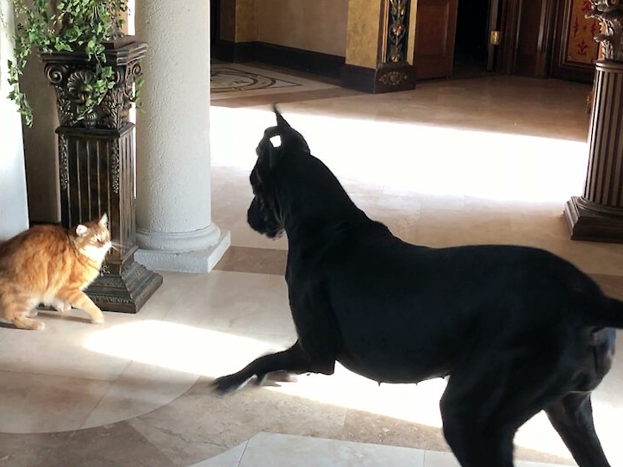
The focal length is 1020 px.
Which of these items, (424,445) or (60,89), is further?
(60,89)

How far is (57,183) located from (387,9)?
5288 mm

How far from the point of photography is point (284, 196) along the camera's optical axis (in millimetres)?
2796

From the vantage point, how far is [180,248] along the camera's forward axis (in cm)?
472

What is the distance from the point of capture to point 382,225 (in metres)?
2.74

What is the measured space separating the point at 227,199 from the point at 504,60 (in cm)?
568

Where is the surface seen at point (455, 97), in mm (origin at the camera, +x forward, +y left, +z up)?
(9375, -1298, 1228)

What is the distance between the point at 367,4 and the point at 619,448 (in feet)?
22.0

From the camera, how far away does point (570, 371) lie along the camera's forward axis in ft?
7.44

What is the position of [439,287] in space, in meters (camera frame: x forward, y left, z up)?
(2.39, -0.29, -0.12)

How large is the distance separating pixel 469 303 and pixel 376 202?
3.62 meters

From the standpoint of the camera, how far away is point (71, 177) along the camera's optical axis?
413 centimetres

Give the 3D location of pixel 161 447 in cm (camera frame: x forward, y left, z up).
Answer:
(316, 47, -67)

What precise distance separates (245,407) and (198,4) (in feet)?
6.22

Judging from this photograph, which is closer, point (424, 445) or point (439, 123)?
point (424, 445)

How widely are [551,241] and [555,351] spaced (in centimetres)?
321

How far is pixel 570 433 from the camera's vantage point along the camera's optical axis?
8.54 feet

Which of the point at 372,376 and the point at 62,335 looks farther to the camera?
the point at 62,335

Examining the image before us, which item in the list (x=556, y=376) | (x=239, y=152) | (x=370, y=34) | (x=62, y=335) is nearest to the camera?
(x=556, y=376)

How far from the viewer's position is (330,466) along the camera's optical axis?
3.10m

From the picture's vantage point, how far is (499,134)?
25.7 ft

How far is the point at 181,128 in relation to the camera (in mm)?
4567

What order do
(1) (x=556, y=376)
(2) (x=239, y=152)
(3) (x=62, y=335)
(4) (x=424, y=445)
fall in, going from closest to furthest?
(1) (x=556, y=376) < (4) (x=424, y=445) < (3) (x=62, y=335) < (2) (x=239, y=152)
